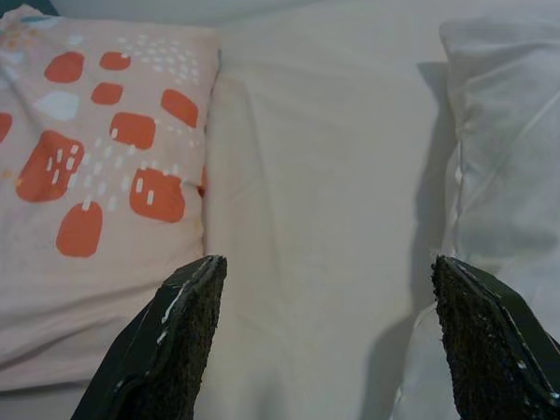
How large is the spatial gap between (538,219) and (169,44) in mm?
574

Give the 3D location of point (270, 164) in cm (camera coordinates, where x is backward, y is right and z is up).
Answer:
(-57.3, -1.4, 6.8)

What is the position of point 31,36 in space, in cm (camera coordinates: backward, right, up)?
(-56.7, -37.3, 26.0)

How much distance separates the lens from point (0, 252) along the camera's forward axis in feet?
1.199

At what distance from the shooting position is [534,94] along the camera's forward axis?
34.7 cm

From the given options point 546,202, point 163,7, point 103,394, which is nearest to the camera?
point 103,394

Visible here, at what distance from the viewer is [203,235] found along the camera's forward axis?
518 millimetres

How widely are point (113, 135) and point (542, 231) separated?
0.444m

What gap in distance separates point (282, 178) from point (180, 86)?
0.679 feet

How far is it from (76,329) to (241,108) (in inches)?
17.17

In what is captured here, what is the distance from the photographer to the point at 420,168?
50.6 cm

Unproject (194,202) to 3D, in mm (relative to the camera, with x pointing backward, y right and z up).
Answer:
(-489, -109, 9)

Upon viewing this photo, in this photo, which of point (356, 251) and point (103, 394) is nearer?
point (103, 394)

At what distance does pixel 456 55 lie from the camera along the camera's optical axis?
1.633 feet

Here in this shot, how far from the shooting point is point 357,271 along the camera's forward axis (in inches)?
17.49

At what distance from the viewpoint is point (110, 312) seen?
0.377 metres

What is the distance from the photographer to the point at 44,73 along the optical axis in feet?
1.651

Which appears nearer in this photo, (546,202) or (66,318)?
(546,202)

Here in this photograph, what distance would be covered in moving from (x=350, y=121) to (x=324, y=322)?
31.4 centimetres

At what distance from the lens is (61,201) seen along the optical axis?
0.395 m

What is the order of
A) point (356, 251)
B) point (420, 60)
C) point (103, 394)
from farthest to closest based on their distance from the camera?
1. point (420, 60)
2. point (356, 251)
3. point (103, 394)

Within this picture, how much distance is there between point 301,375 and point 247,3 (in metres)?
0.793

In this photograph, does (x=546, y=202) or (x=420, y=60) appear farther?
(x=420, y=60)
